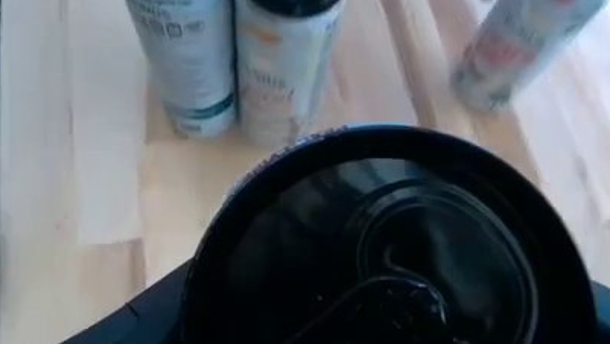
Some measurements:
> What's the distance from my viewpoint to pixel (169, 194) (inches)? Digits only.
14.2
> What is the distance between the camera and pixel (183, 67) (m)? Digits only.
0.285
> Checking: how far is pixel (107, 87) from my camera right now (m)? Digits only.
0.388
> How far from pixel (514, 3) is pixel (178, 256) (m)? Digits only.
0.280
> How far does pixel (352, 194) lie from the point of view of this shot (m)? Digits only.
0.070
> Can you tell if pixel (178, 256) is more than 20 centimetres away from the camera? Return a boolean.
True
